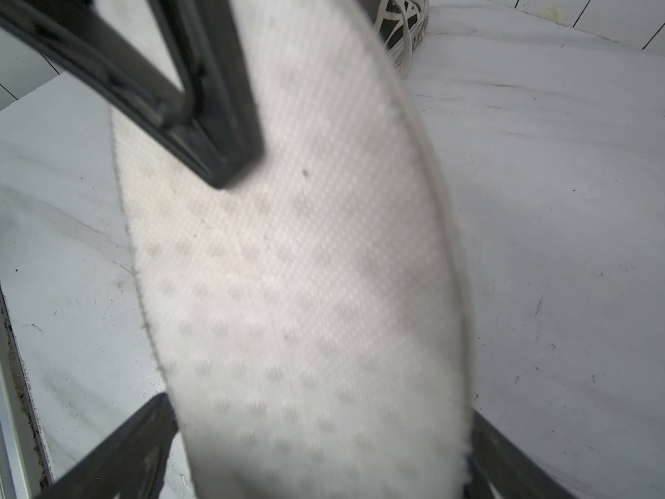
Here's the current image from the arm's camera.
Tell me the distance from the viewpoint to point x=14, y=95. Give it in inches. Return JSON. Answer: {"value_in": 16.4}
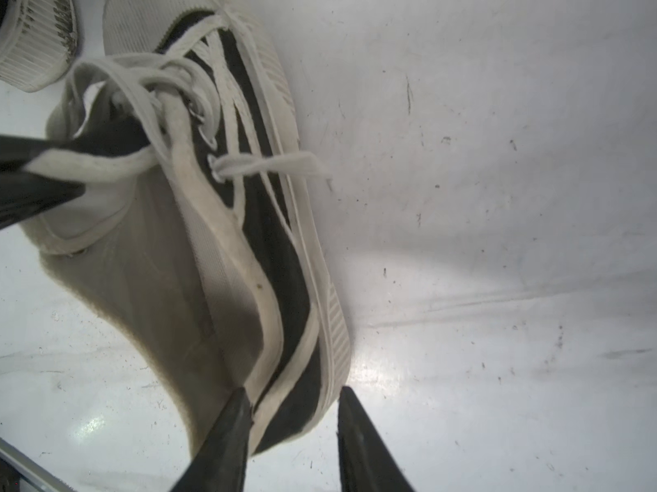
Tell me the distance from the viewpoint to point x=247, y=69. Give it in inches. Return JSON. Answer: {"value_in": 5.0}
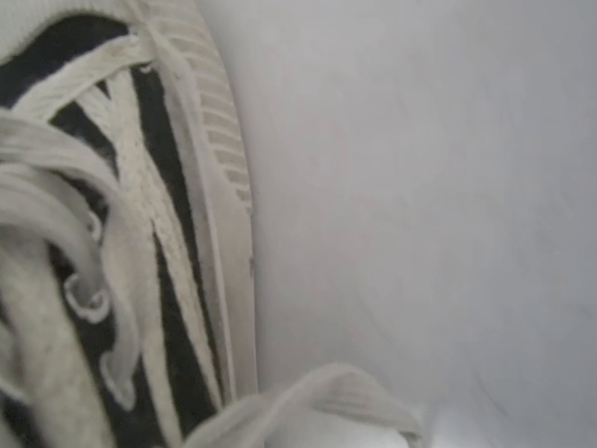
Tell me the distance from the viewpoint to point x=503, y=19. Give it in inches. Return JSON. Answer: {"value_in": 3.7}
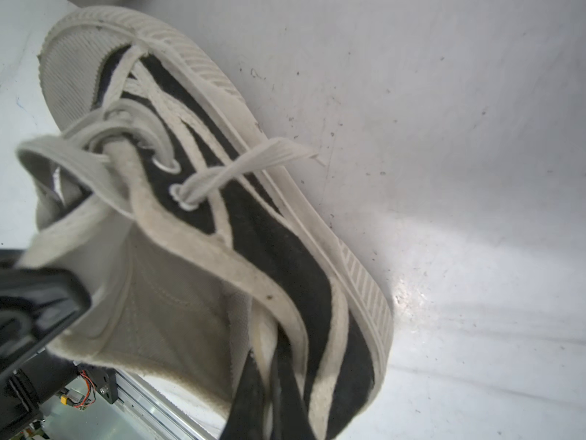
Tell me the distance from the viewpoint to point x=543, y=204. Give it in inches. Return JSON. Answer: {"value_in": 4.3}
